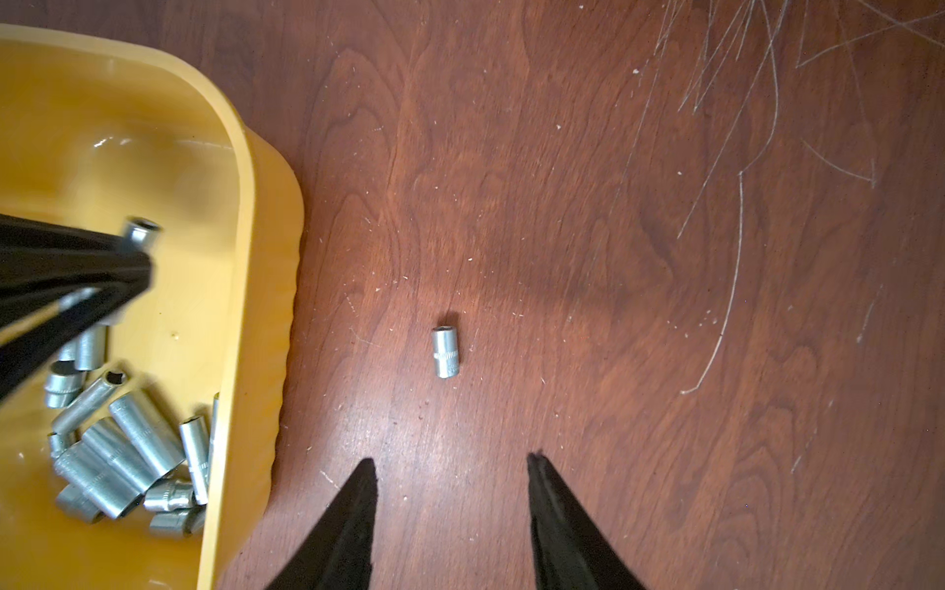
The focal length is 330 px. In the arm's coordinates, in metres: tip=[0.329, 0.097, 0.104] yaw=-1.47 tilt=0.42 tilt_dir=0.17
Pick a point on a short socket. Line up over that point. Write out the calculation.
Short socket: pixel (445, 353)
Where the gripper would land: (465, 378)
Gap right in the picture ≈ -0.012 m
Gap up in the picture ≈ 0.015 m
Picture right, in the arm's axes = (cos(yaw), sin(yaw)) = (cos(-1.47), sin(-1.47)) = (0.101, -0.995)
Picture up, in the arm's axes = (-sin(yaw), cos(yaw)) = (0.995, 0.101)
Move = gap right · picture right + gap up · picture up = -0.012 · (0.101, -0.995) + 0.015 · (0.995, 0.101) = (0.014, 0.013) m
New position = tip + move = (0.329, 0.097) + (0.014, 0.013) = (0.343, 0.110) m
Distance to move = √(0.014² + 0.013²) = 0.019 m
Lined up before the move (within 0.02 m)? 0.019 < 0.02, so yes
